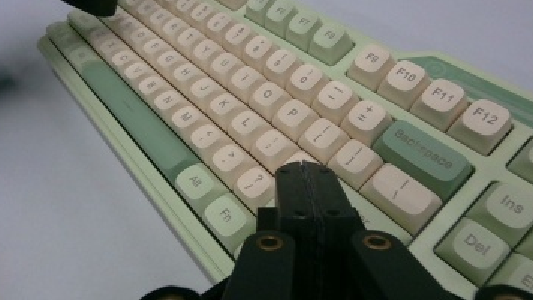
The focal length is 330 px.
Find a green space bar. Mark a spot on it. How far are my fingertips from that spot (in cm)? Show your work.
Where the fingertips would meet: pixel (299, 186), depth ≈ 11.2 cm
Green space bar: pixel (171, 156), depth ≈ 16.0 cm
Ahead = object depth - fingertip depth = 16.0 - 11.2 = 4.8 cm
Right of the fingertips ≈ -5.9 cm
Down from the fingertips ≈ -1.2 cm
Distance = √(ahead² + right² + down²) = √(4.8² + (-5.9)² + (-1.2)²) = 7.7 cm
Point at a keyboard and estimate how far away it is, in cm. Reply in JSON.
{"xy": [226, 86], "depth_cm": 18.2}
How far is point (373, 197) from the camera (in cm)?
13.1
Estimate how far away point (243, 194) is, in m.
0.142
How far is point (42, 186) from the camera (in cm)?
20.2
